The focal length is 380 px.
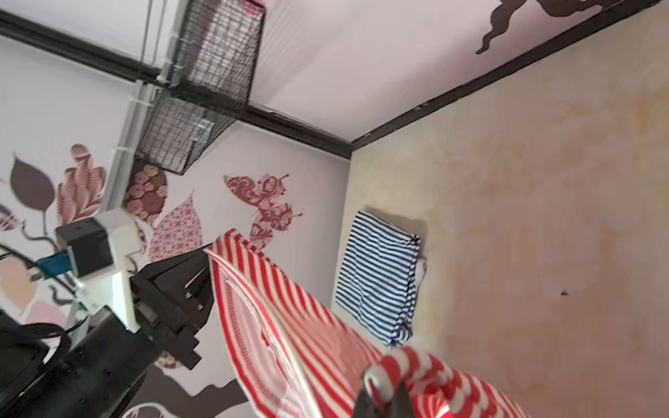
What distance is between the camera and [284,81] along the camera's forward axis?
29.95 inches

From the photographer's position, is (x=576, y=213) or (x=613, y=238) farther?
(x=576, y=213)

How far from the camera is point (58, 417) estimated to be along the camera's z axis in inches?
13.48

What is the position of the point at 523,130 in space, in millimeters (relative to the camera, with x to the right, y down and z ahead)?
(257, -100, 483)

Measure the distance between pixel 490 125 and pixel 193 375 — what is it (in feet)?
2.249

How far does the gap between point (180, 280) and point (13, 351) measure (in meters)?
0.119

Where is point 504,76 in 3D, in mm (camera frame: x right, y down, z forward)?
(265, -193, 553)

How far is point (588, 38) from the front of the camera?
1.388 ft

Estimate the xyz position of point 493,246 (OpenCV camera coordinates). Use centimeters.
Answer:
(21.5, 4.6, 49.2)

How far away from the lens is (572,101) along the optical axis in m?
0.427

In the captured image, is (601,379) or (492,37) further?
(492,37)

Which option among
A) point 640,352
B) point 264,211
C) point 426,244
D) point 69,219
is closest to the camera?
point 640,352

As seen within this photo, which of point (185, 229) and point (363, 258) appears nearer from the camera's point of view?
point (363, 258)

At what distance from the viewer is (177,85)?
753 millimetres

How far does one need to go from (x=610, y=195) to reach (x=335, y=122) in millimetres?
610

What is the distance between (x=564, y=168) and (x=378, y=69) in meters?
0.365

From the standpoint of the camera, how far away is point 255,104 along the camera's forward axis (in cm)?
86.6

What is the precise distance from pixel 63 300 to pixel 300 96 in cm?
52.7

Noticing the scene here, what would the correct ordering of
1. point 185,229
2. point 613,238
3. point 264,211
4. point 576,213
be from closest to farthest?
point 613,238
point 576,213
point 185,229
point 264,211

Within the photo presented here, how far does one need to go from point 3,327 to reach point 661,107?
0.603 metres

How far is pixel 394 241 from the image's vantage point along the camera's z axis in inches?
25.51

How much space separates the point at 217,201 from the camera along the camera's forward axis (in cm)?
83.3

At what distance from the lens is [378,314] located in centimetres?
64.9
